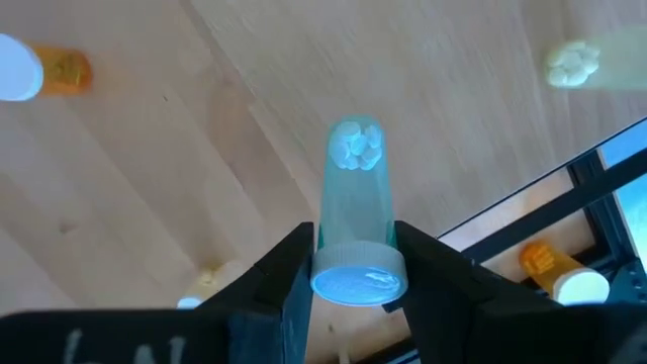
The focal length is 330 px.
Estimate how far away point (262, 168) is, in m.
0.32
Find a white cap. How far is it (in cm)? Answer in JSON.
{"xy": [21, 67], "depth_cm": 23.3}
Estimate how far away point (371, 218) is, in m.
0.10
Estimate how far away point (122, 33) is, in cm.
28.6
